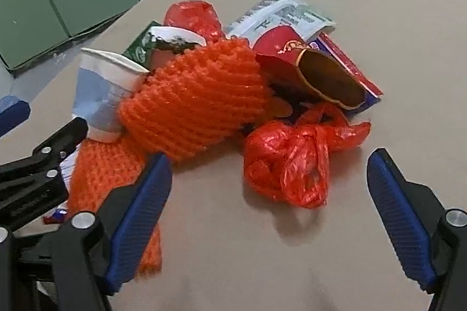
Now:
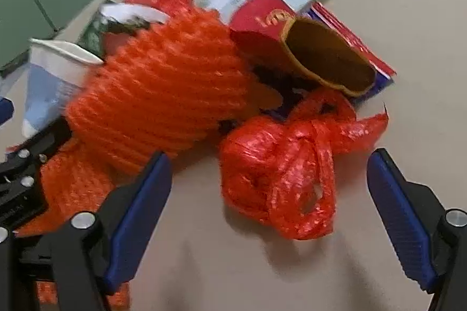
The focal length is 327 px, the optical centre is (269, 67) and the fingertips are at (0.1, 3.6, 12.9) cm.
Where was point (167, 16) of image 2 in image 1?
[202, 39]
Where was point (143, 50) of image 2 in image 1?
[188, 65]
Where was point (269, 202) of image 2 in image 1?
[282, 180]
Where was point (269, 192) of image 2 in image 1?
[281, 173]
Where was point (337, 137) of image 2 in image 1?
[332, 137]
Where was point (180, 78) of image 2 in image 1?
[216, 88]
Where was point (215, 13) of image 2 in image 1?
[246, 41]
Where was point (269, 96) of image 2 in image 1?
[282, 106]
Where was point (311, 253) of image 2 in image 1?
[309, 225]
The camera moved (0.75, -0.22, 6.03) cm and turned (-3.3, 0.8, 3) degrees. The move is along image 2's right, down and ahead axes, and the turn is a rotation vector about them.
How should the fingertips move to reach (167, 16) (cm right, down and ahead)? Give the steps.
In image 1: (202, 39)
Lens distortion: too large to triangulate
Depth ≈ 20.3 cm
Right of the camera ≈ -6.6 cm
Down from the camera ≈ -3.3 cm
Offset = (right, down, depth) - fingertips = (-6.6, -3.3, 20.3) - (0.1, 3.6, 12.9) = (-6.7, -6.9, 7.4) cm
If I closed now, would that point be between the fingertips? no
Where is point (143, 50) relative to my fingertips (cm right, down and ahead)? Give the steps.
In image 1: (188, 65)
Lens distortion: too large to triangulate
Depth ≈ 17.1 cm
Right of the camera ≈ -7.0 cm
Down from the camera ≈ -0.9 cm
Offset = (right, down, depth) - fingertips = (-7.0, -0.9, 17.1) - (0.1, 3.6, 12.9) = (-7.1, -4.5, 4.2) cm
If I closed now, would that point be between the fingertips? no
